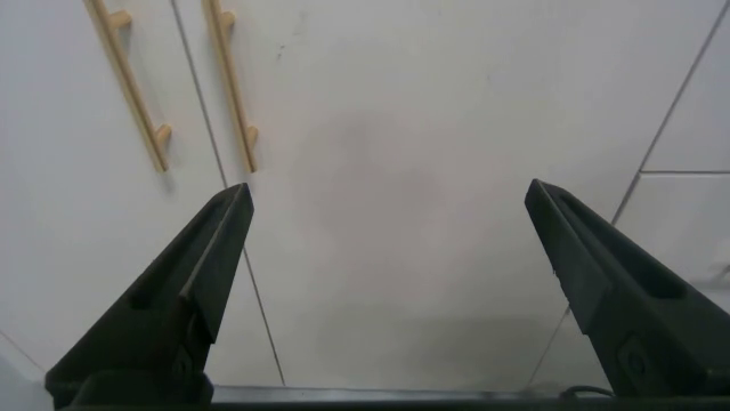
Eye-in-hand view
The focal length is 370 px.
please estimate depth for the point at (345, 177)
35.0 cm
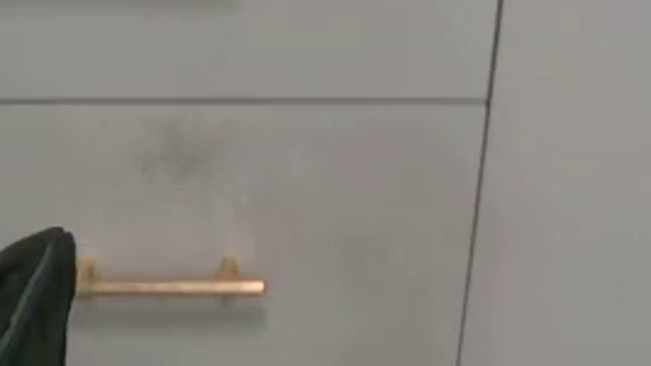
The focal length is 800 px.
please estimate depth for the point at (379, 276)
56.7 cm
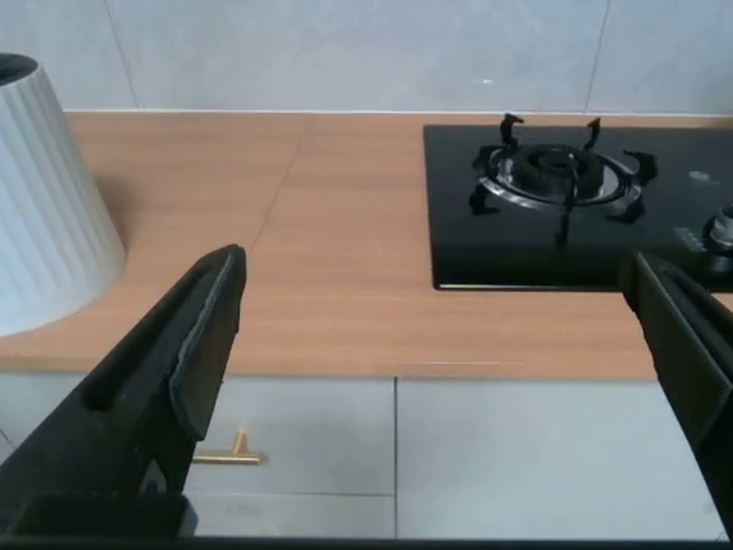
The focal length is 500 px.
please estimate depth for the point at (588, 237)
52.3 cm
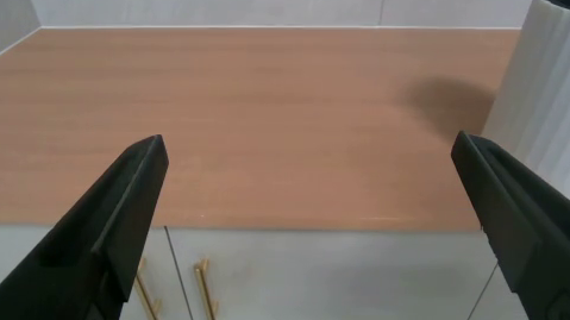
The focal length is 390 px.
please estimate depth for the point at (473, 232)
42.8 cm
